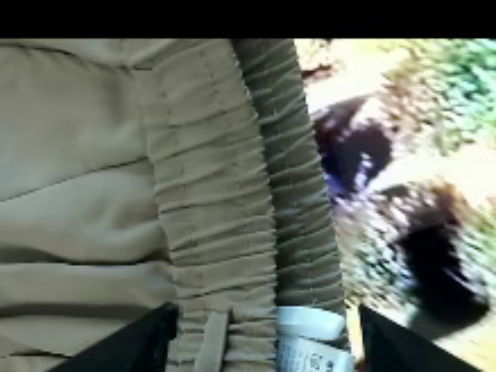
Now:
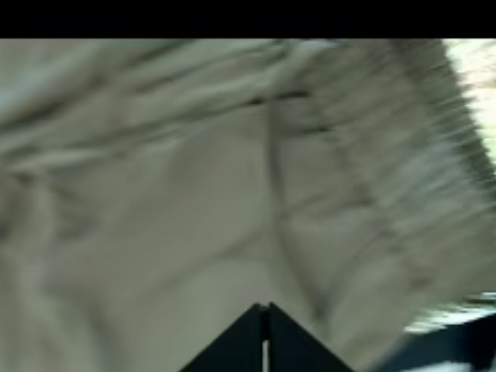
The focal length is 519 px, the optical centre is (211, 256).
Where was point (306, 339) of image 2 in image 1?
on the gripper
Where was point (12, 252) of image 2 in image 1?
out of view
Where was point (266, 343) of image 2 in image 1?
on the gripper
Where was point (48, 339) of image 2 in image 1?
out of view
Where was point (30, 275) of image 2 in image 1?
out of view
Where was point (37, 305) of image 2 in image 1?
out of view
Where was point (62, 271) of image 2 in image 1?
out of view
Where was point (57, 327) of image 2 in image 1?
out of view
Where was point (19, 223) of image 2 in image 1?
out of view
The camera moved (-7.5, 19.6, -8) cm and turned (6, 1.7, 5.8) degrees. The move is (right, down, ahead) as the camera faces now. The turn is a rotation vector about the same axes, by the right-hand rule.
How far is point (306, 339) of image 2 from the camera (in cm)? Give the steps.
Match in image 1: it moves with the camera, so can't triangulate
Depth by eye ≈ 13.7 cm
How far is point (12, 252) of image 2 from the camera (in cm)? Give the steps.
Match in image 1: out of view, so can't triangulate
Depth by eye ≈ 41.8 cm
